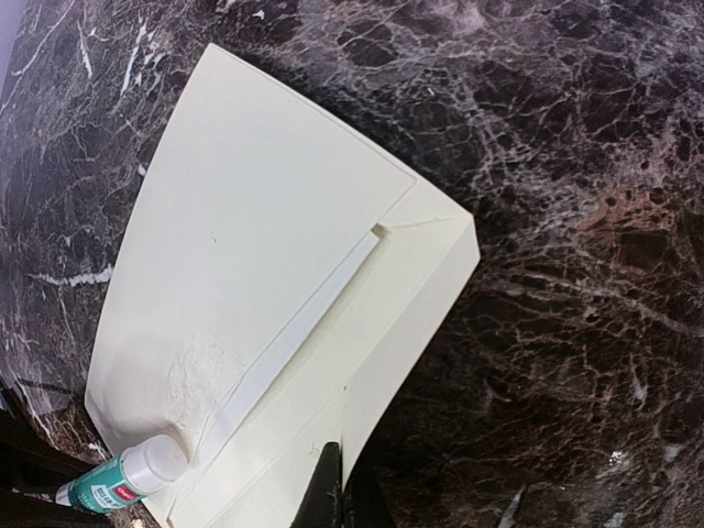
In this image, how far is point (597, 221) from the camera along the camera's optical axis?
7.1cm

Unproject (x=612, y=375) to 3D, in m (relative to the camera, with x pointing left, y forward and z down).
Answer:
(-0.063, 0.070, 0.026)

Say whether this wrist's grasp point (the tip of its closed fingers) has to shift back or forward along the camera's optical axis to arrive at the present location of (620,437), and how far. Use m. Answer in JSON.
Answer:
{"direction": "back", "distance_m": 0.026}

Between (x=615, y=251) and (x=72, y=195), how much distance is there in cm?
25.3

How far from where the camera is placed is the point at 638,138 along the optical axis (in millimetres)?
64

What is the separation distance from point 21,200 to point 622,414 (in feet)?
1.319

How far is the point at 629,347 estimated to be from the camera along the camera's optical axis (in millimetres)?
68

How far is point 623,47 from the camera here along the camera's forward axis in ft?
0.206

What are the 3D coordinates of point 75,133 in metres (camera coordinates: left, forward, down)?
(0.163, 0.182, -0.080)

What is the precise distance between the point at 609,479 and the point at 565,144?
0.084 metres

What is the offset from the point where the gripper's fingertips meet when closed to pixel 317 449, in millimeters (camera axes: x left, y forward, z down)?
(8, 12, 4)

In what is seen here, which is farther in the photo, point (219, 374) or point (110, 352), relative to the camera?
point (110, 352)

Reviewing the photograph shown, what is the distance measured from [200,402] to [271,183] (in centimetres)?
8.5

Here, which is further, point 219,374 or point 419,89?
point 219,374

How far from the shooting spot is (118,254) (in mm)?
156

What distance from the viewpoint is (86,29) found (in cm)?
18.5

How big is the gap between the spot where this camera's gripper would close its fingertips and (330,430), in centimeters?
1.1

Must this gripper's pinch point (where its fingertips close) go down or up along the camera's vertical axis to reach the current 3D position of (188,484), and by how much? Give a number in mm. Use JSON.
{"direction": "down", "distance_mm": 48}

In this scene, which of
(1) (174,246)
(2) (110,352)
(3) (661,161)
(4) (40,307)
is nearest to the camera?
(3) (661,161)

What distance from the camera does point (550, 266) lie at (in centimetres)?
7.6

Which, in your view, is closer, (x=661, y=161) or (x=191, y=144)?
(x=661, y=161)

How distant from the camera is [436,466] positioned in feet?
0.298

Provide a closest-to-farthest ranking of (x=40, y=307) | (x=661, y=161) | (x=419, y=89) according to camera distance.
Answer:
(x=661, y=161) < (x=419, y=89) < (x=40, y=307)

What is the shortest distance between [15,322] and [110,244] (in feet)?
0.811

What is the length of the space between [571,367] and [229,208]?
10.8 centimetres

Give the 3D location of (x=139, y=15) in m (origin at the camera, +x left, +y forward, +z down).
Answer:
(0.107, 0.150, -0.132)

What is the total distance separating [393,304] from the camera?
3.66 inches
